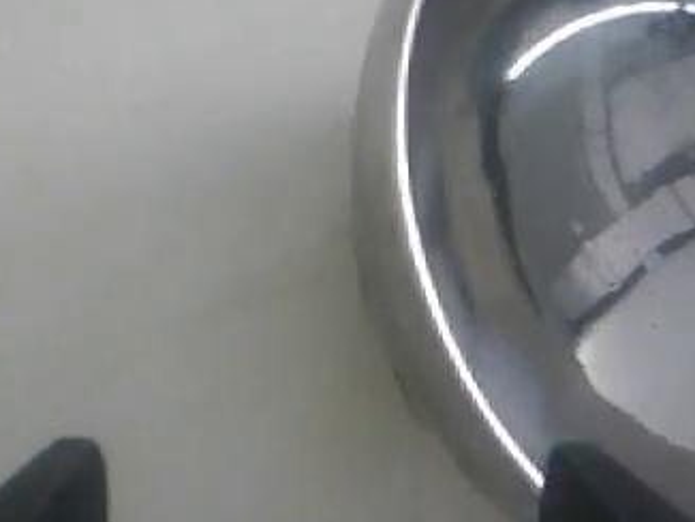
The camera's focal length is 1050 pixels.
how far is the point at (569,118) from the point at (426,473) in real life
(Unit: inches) 2.9in.
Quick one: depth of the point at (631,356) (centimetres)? 19.8cm.
